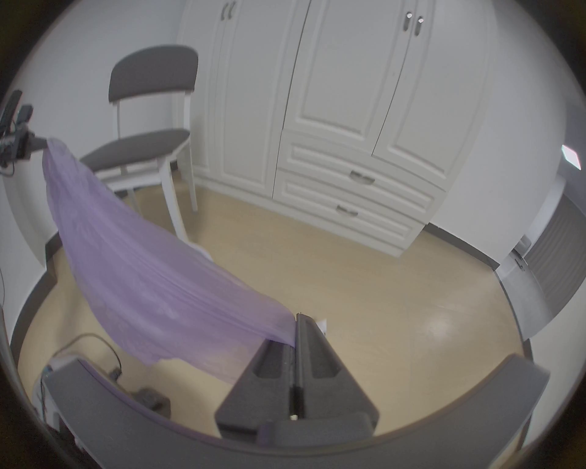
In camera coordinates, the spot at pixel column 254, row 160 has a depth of 76 cm.
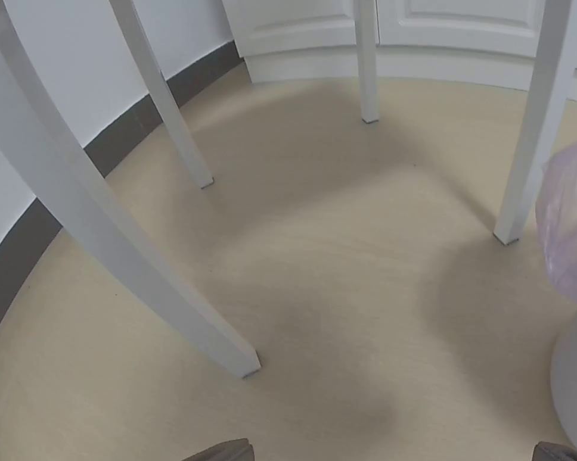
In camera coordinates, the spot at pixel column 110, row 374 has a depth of 36 cm.
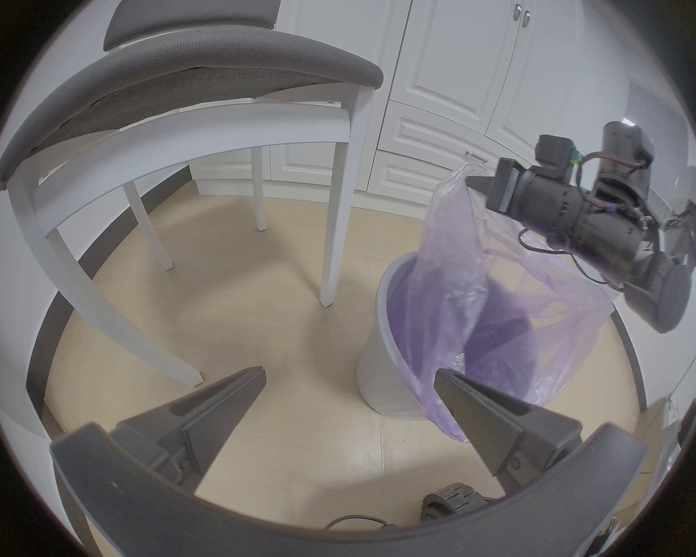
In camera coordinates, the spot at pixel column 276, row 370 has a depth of 33 cm.
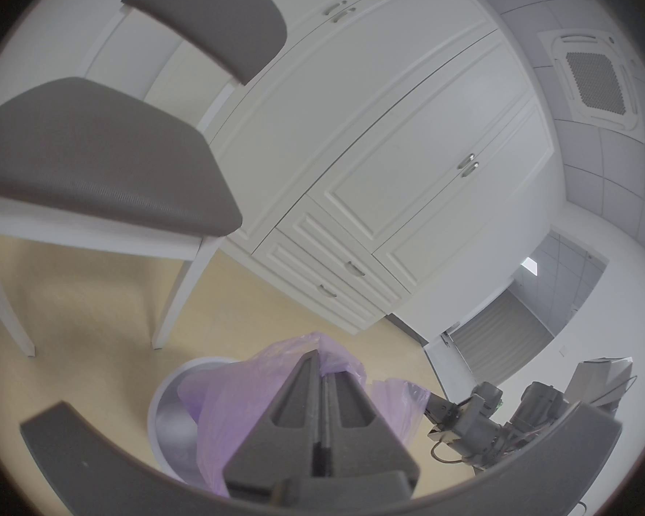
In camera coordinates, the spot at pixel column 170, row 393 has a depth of 19 cm.
